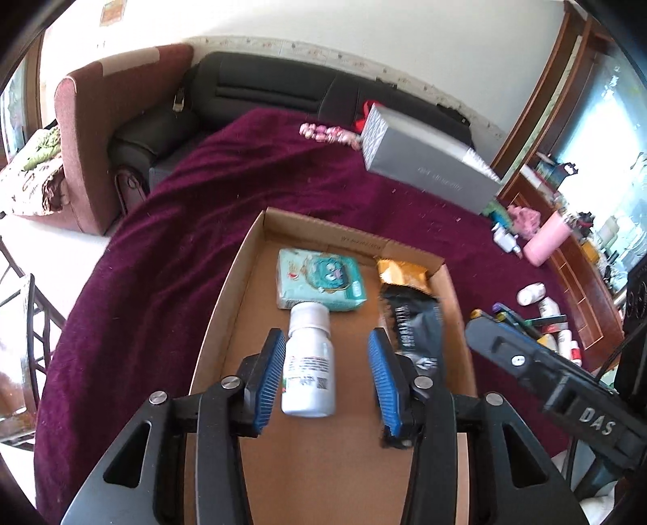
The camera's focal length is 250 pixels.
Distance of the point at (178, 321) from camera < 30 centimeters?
Yes.

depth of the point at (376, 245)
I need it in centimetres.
24.4 centimeters.

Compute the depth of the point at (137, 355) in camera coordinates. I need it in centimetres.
13.7 centimeters.

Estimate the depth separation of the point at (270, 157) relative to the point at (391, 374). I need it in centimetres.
24.6 centimeters.

